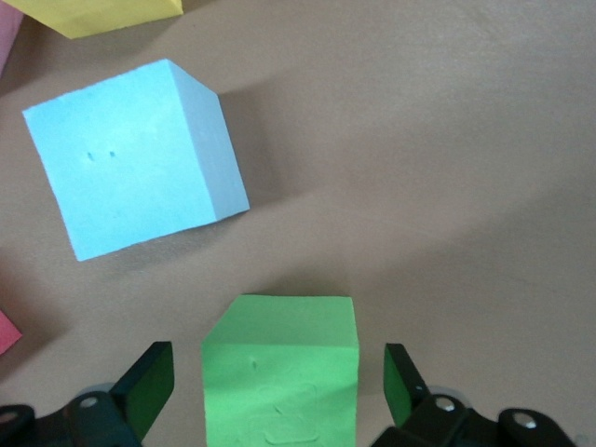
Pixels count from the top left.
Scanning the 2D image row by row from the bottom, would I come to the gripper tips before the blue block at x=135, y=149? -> Yes.
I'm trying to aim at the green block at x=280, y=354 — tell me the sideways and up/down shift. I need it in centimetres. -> Right: 0.3 cm; up: 1.6 cm.
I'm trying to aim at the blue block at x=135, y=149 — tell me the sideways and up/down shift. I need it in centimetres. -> Left: 5.0 cm; up: 9.3 cm.
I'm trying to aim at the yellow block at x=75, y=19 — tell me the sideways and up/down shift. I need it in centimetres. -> Left: 9.6 cm; up: 16.0 cm.
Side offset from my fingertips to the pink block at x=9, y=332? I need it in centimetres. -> Left: 15.7 cm.
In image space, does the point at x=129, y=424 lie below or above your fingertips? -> Below.
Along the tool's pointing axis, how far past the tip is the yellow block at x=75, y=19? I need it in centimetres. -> Roughly 1.9 cm.
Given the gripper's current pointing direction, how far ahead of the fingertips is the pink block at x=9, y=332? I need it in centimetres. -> Roughly 4.1 cm.
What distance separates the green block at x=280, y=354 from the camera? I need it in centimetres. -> Roughly 13.7 cm.
